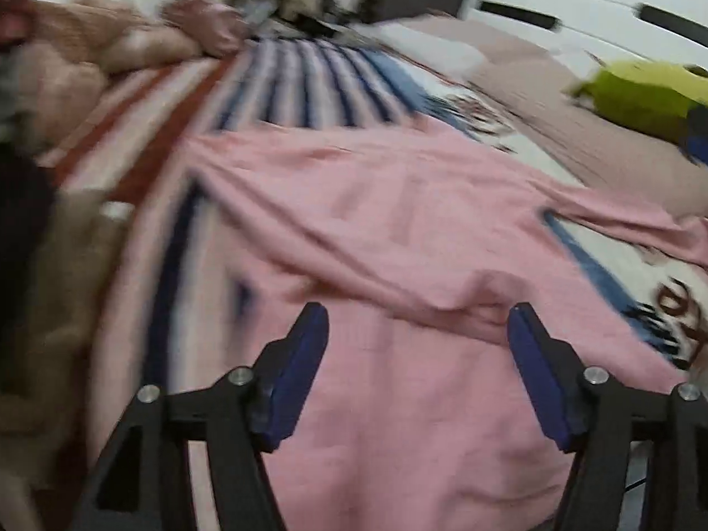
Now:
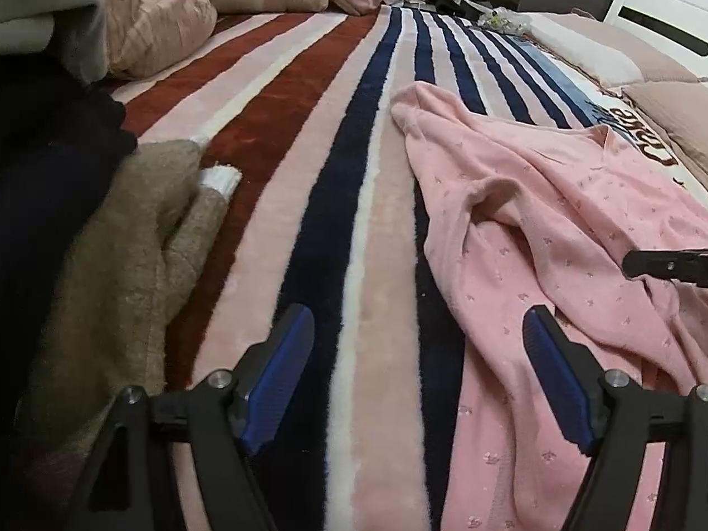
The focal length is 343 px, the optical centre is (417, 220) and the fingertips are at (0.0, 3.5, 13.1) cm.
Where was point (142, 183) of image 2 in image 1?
[67, 219]
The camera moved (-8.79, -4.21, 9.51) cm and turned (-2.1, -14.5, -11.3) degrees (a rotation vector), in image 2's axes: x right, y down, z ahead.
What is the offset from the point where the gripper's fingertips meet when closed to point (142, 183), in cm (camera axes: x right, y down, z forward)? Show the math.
Match in image 1: (67, 219)
Lens distortion: too large to triangulate
Depth by eye ~ 13.1 cm
Right of the camera ~ -13.9 cm
Down from the camera ~ -1.9 cm
From the fingertips = (right, down, depth) - fingertips = (-13.9, -1.9, 13.1) - (0.0, 3.5, 13.1) = (-13.9, -5.4, 0.0) cm
Between the fingers? no
